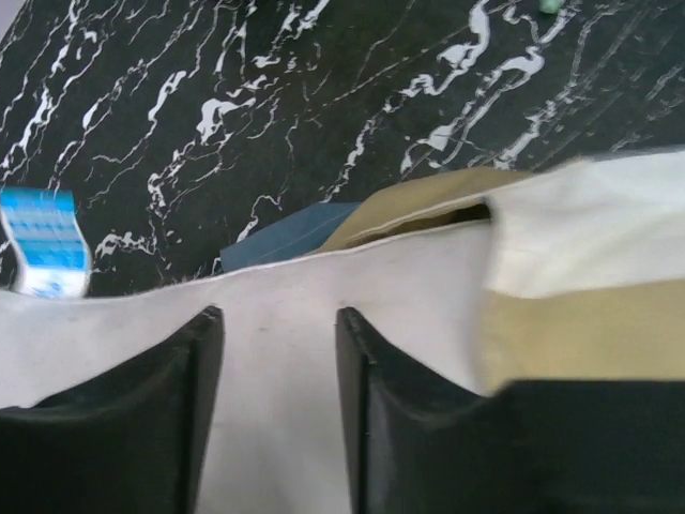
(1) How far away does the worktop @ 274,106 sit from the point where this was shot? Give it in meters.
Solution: Approximately 0.373m
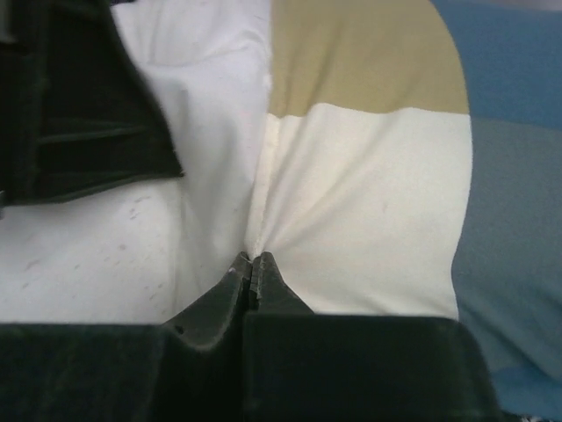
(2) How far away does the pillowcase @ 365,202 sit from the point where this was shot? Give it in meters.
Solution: Approximately 0.158m
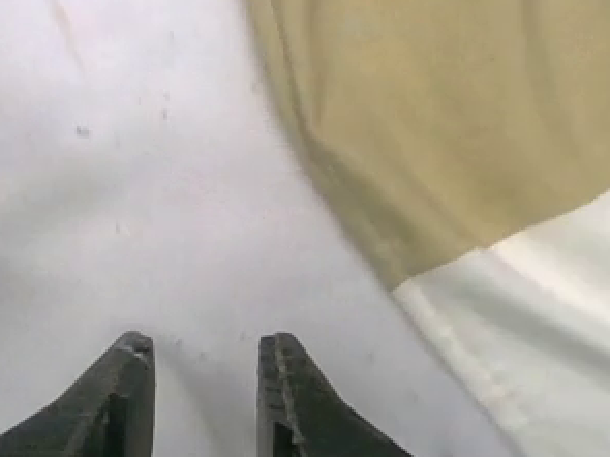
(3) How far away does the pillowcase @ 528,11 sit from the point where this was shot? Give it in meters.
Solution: Approximately 0.193m
